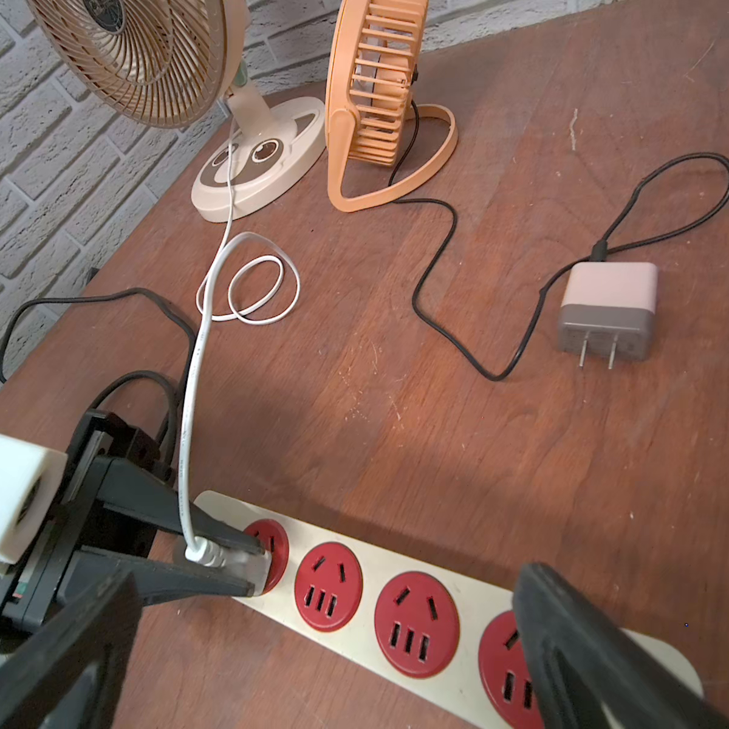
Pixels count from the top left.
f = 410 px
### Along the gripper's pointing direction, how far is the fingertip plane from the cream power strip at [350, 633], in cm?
4.8cm.

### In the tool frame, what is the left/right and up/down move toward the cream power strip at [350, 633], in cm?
0.8cm right; 9.3cm down.

